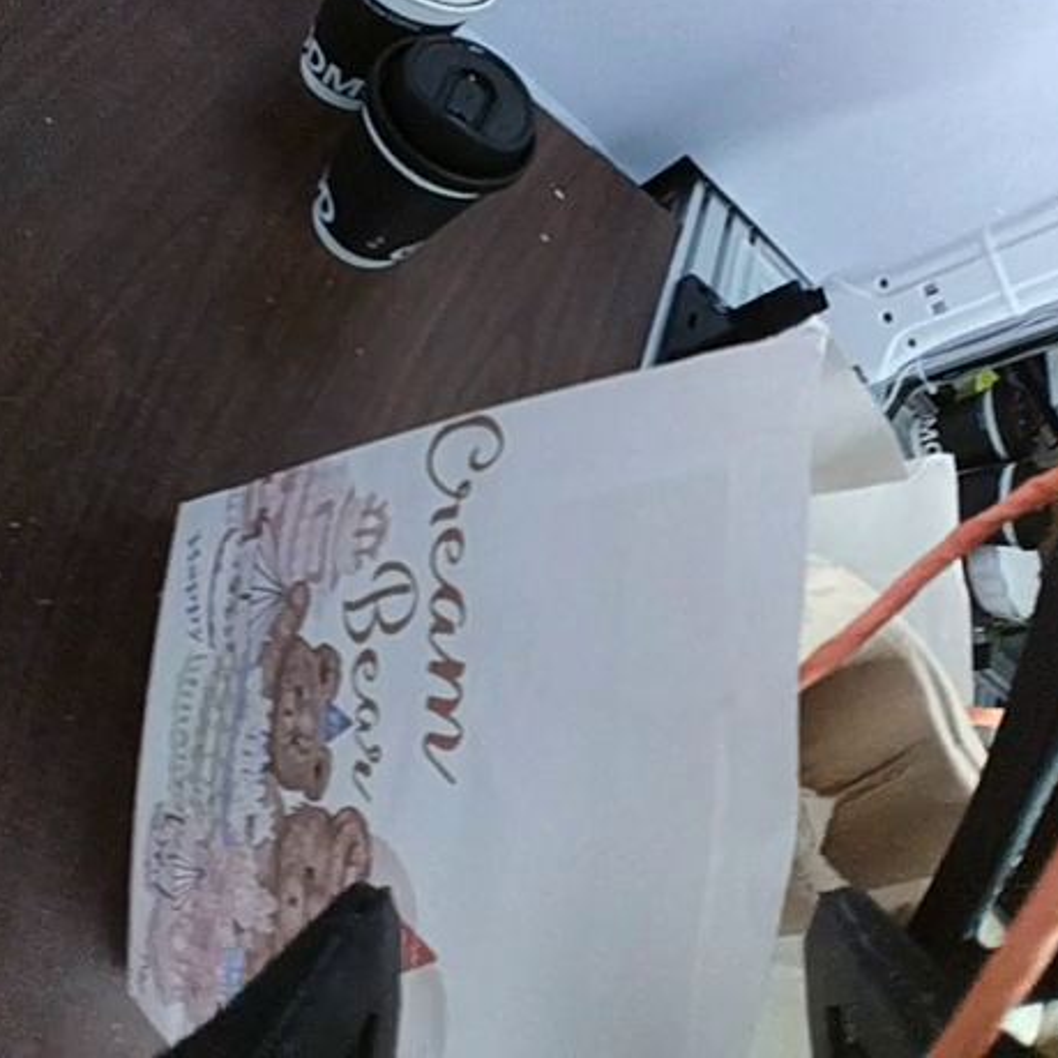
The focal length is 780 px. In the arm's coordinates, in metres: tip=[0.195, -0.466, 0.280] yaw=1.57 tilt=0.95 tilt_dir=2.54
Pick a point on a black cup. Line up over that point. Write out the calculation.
Black cup: pixel (446, 134)
Going straight down, the gripper lands at: (604, 928)
Gap right in the picture ≈ 0.026 m (measured parallel to the ground, though from here the point appears left of the landing spot)
Gap up in the picture ≈ 0.269 m
Picture right, in the arm's axes = (cos(yaw), sin(yaw)) = (cos(1.57), sin(1.57)) = (0.001, 1.000)
Picture up, in the arm's axes = (-sin(yaw), cos(yaw)) = (-1.000, 0.001)
Move = gap right × picture right + gap up × picture up = 0.026 × (0.001, 1.000) + 0.269 × (-1.000, 0.001) = (-0.269, 0.026) m
New position = tip + move = (0.195, -0.466) + (-0.269, 0.026) = (-0.074, -0.440) m
Distance to move = √((-0.269)² + 0.026²) = 0.270 m
Lined up before moving (within 0.02 m)? 0.270 ≥ 0.02, so no
